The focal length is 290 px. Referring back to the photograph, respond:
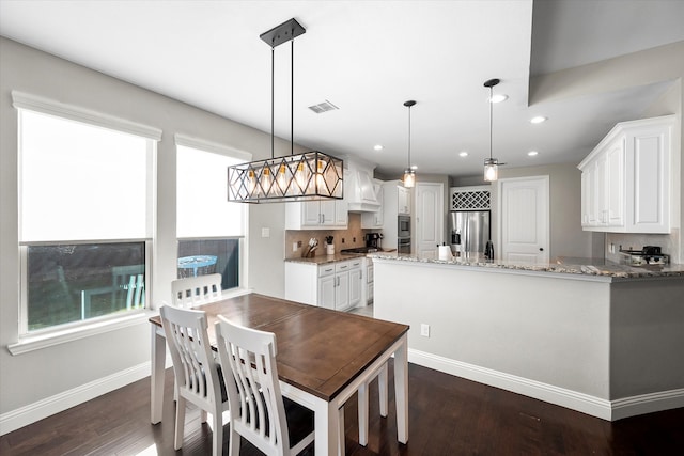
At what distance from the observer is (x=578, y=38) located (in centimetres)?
204

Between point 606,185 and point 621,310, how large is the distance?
1586 mm

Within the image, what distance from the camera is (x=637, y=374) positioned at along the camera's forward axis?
2064 millimetres

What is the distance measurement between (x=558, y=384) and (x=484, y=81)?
245cm

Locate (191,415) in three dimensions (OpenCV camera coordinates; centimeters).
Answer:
(-107, 134, 203)

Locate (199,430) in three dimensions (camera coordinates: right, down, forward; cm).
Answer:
(-95, 135, 189)

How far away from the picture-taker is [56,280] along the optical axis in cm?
214

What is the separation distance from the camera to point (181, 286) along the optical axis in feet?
7.55

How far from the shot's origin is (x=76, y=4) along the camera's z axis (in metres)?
1.59

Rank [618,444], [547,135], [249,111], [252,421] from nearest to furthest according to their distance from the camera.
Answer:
[252,421] < [618,444] < [249,111] < [547,135]

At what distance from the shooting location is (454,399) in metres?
2.24

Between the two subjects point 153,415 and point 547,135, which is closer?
point 153,415

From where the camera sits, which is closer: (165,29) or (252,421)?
(252,421)

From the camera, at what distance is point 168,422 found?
77.7 inches

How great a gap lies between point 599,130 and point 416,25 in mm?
3178

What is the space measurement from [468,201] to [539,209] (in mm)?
1350

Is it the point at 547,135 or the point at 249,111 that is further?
the point at 547,135

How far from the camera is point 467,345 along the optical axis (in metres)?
2.56

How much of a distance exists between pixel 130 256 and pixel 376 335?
229cm

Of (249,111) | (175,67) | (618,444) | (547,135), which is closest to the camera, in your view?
(618,444)

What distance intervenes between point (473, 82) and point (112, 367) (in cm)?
380

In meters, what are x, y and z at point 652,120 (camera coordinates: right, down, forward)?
(2.51, -0.87, 2.31)

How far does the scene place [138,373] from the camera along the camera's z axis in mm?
2490
